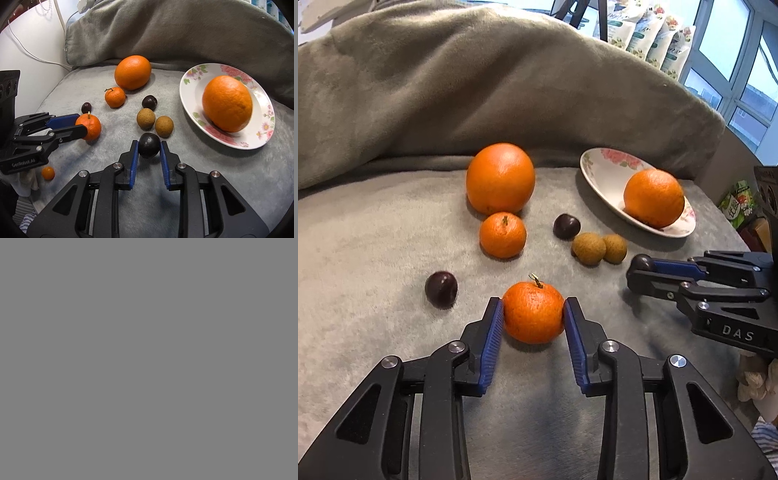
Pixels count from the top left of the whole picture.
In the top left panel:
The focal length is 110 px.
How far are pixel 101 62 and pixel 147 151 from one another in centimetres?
32.7

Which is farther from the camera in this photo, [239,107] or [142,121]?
[142,121]

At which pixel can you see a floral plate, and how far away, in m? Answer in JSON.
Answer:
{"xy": [191, 95], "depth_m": 0.159}

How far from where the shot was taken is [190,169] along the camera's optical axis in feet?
0.240

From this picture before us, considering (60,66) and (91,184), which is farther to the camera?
(60,66)

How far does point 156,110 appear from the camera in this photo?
0.581 feet

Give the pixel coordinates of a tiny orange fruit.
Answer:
(48, 173)

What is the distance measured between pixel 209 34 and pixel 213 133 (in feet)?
0.568

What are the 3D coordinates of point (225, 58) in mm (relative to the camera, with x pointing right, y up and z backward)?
(156, 115, -166)

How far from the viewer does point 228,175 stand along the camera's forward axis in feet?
0.317

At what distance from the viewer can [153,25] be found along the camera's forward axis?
0.578 ft

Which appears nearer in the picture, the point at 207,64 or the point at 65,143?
the point at 65,143

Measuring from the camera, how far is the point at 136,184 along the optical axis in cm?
11.4

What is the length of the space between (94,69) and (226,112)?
0.365m

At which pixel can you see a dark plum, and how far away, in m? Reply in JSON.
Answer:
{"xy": [148, 145], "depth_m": 0.108}

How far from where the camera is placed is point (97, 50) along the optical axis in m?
0.258

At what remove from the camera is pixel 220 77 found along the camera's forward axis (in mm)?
104

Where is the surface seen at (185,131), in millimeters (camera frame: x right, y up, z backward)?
(51, -21, -147)

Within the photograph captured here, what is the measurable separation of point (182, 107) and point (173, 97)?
24mm

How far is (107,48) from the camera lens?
0.246 m
